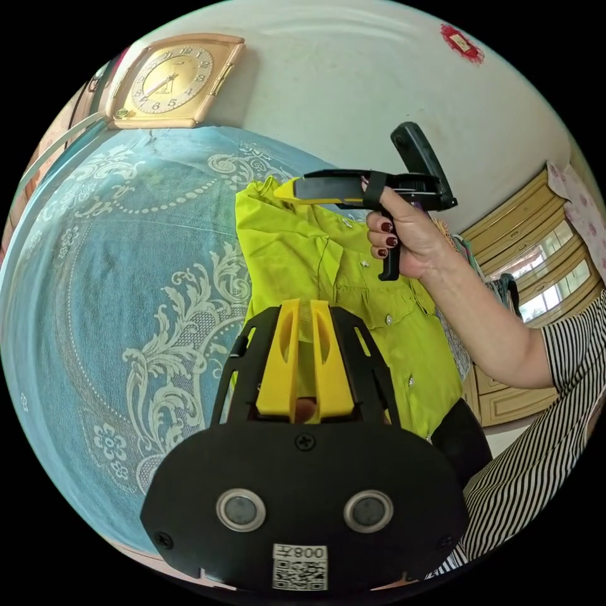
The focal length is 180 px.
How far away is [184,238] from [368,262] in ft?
1.308

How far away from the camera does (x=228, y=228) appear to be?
0.260 m

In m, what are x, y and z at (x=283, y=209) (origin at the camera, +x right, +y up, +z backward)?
(-0.037, 0.174, -0.285)

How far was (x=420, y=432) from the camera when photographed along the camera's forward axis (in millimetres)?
282

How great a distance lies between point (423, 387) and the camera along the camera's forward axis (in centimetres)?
34.8

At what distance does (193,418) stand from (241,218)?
0.906 ft

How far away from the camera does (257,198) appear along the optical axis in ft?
0.852

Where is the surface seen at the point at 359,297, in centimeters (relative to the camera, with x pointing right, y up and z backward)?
(11.1, 2.2, -34.5)

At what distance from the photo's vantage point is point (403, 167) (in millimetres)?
692

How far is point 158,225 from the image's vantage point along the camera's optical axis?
0.196 meters

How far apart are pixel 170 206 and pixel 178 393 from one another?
11.09 inches

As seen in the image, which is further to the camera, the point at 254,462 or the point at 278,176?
the point at 278,176

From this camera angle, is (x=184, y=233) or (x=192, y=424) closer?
(x=192, y=424)

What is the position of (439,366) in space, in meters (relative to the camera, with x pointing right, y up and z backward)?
(0.402, -0.173, -0.421)

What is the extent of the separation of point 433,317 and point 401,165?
32.29 inches

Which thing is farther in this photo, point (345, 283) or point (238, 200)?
point (345, 283)

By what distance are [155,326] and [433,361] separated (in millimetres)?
610

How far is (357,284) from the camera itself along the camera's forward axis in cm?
36.0

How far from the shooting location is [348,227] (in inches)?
17.32

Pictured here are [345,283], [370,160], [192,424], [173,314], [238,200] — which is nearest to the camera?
[192,424]

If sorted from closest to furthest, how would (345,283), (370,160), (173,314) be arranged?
(173,314) → (345,283) → (370,160)

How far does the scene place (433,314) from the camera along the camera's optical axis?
20.34 inches

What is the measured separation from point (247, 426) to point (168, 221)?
11.85 inches
